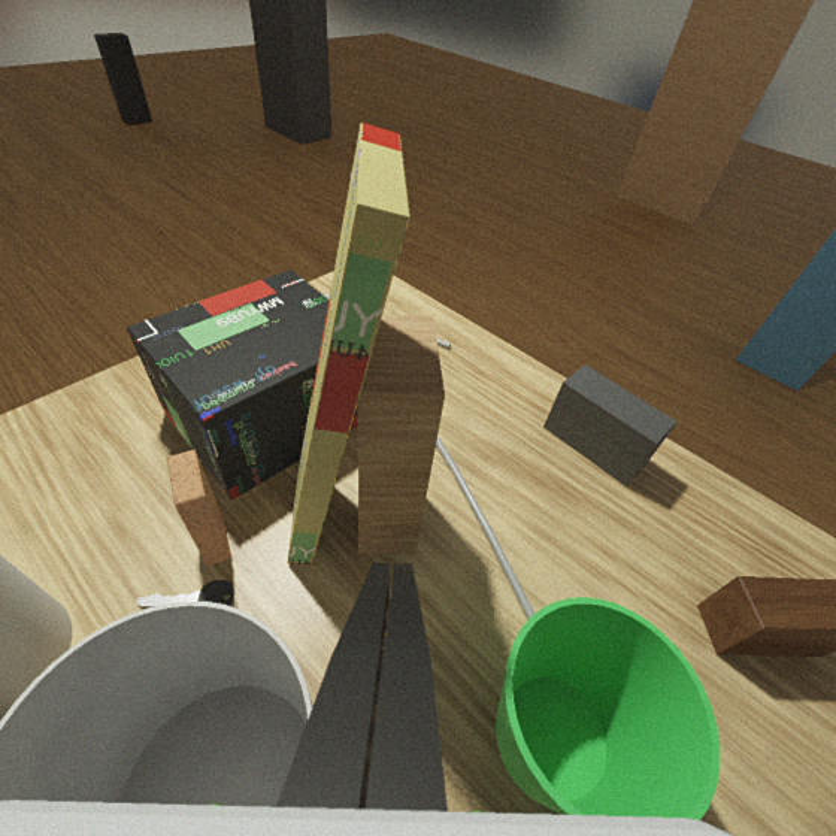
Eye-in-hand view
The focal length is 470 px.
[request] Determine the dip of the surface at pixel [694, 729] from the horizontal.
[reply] 80°
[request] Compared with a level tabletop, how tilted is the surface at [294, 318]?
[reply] 0°
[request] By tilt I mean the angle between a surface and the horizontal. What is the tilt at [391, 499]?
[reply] 90°
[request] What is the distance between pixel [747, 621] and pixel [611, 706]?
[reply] 92 mm
